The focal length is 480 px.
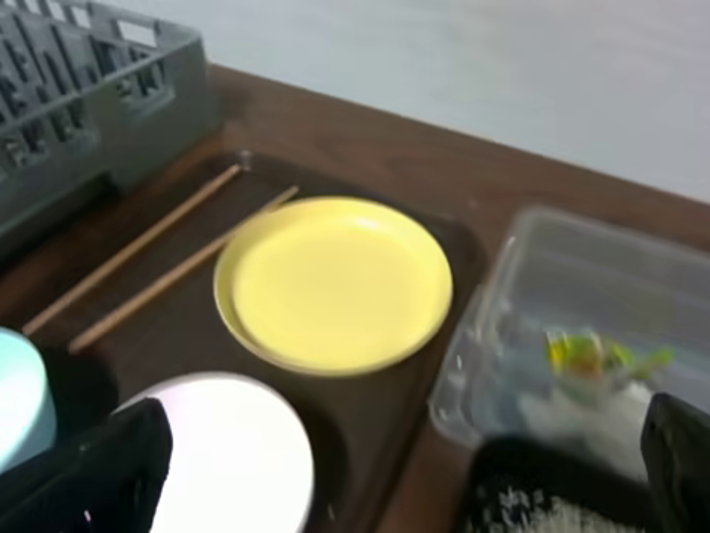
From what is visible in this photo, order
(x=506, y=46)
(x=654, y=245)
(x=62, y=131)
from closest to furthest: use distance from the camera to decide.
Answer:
(x=654, y=245) < (x=62, y=131) < (x=506, y=46)

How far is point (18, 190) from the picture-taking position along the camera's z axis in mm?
393

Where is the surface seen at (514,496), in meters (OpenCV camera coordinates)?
(0.096, 0.139, 0.282)

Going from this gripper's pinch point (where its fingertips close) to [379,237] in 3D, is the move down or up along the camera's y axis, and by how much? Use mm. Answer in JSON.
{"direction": "up", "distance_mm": 61}

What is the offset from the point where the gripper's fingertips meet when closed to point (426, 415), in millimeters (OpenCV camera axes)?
(41, 65, 225)

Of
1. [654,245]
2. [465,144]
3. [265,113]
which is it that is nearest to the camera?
[654,245]

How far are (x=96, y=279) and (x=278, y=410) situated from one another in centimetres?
21.7

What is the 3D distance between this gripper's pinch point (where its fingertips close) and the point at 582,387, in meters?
0.203

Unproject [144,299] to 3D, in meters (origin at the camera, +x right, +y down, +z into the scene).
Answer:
(-0.162, 0.026, 0.388)

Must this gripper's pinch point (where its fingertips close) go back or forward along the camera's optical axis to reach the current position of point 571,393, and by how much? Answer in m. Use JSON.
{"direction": "forward", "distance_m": 0.165}

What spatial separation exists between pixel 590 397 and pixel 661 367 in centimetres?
12.3

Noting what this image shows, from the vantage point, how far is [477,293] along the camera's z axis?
0.388 meters

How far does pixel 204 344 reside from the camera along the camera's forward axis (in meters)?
0.360

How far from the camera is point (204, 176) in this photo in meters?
0.499

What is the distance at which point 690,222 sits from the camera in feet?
1.551

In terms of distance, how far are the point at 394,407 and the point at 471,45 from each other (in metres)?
0.396

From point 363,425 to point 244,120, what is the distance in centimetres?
41.5

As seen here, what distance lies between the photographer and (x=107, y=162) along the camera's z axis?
0.456 metres

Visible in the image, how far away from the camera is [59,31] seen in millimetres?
606

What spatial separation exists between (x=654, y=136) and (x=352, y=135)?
331 millimetres

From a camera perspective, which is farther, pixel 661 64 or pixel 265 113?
pixel 265 113

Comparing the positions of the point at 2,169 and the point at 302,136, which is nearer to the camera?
the point at 2,169

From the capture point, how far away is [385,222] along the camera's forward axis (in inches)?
17.29

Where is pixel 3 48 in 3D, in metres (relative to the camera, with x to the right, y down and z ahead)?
(-0.423, -0.265, 0.615)

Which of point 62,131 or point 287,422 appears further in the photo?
point 62,131

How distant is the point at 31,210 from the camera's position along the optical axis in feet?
1.338

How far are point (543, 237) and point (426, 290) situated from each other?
0.109 m
